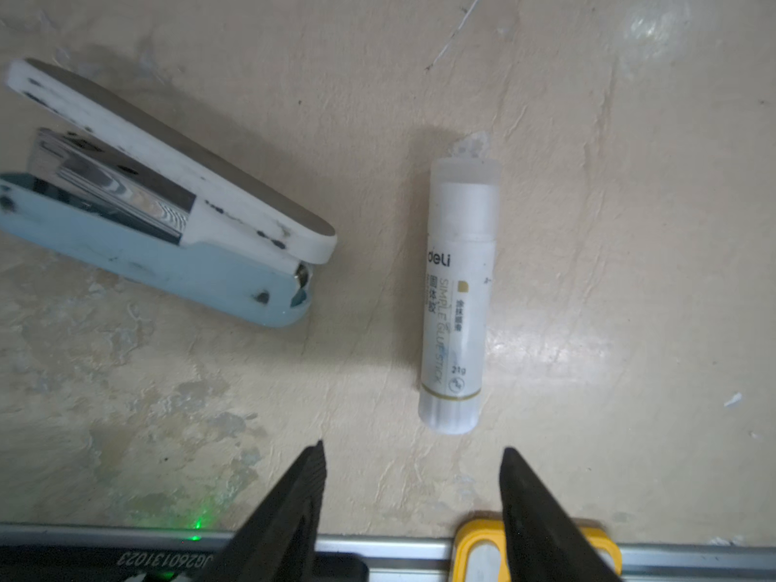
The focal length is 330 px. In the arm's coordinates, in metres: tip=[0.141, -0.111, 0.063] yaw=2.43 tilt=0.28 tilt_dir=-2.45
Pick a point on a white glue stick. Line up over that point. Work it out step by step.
White glue stick: at (456, 297)
Where the gripper would land: (400, 377)
Error right in the image ≈ 0.019 m
Error up in the image ≈ 0.040 m
Image right, in the arm's axes = (cos(yaw), sin(yaw)) = (cos(2.43), sin(2.43)) = (-0.757, 0.653)
Image up, in the arm's axes = (-sin(yaw), cos(yaw)) = (-0.653, -0.757)
Move = error right × image right + error up × image up = 0.019 × (-0.757, 0.653) + 0.040 × (-0.653, -0.757) = (-0.041, -0.018) m
Goal = tip + move = (0.141, -0.111) + (-0.041, -0.018) = (0.100, -0.129) m
Distance to move = √((-0.041)² + (-0.018)²) = 0.045 m
Already lined up (within 0.02 m)? 0.045 ≥ 0.02, so no
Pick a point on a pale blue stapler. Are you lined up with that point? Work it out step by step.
Pale blue stapler: at (154, 216)
Where the gripper would land: (400, 377)
Error right in the image ≈ -0.079 m
Error up in the image ≈ 0.066 m
Image right, in the arm's axes = (cos(yaw), sin(yaw)) = (cos(2.43), sin(2.43)) = (-0.757, 0.653)
Image up, in the arm's axes = (-sin(yaw), cos(yaw)) = (-0.653, -0.757)
Move = error right × image right + error up × image up = -0.079 × (-0.757, 0.653) + 0.066 × (-0.653, -0.757) = (0.017, -0.102) m
Goal = tip + move = (0.141, -0.111) + (0.017, -0.102) = (0.158, -0.213) m
Distance to move = √(0.017² + (-0.102)²) = 0.103 m
Lined up (within 0.02 m)? 0.103 ≥ 0.02, so no
